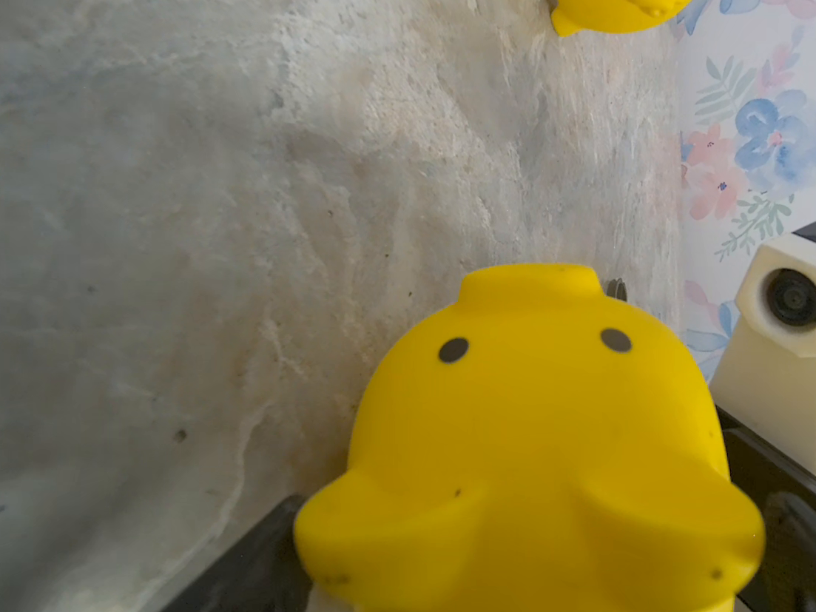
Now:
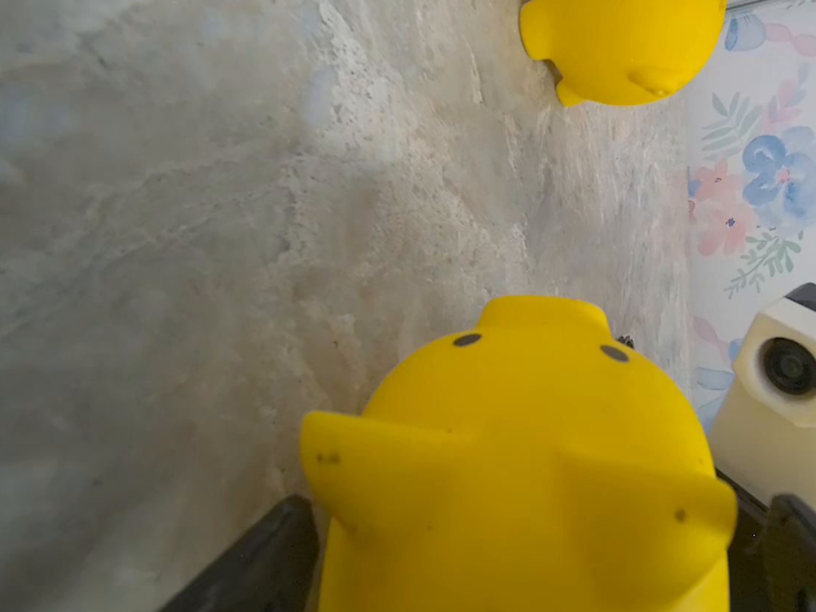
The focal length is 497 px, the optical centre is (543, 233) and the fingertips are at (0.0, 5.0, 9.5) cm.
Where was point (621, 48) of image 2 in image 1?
out of view
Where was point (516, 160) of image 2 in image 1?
[510, 78]
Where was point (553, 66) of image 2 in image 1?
out of view
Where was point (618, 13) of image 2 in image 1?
out of view
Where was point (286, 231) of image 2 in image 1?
[280, 87]
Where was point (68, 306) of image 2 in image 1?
[58, 104]
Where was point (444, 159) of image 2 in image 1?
[438, 57]
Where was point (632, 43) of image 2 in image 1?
out of view
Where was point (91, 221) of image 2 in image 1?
[80, 24]
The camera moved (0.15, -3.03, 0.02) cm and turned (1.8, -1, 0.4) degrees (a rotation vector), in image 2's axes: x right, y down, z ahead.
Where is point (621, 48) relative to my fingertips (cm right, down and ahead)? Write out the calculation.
In image 1: out of view, so can't triangulate
Estimated depth ≈ 24.6 cm
Right of the camera ≈ 3.8 cm
Down from the camera ≈ -8.6 cm
Offset = (right, down, depth) - fingertips = (3.8, -8.6, 24.6) - (0.0, 5.0, 9.5) = (3.8, -13.6, 15.1) cm
Would the fingertips close on that exact spot? no
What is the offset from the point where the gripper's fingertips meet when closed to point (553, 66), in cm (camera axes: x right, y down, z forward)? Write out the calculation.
In image 1: out of view, so can't triangulate
Estimated depth ≈ 30.1 cm
Right of the camera ≈ 0.6 cm
Down from the camera ≈ -9.5 cm
Offset = (right, down, depth) - fingertips = (0.6, -9.5, 30.1) - (0.0, 5.0, 9.5) = (0.6, -14.5, 20.6) cm
Would the fingertips close on that exact spot? no
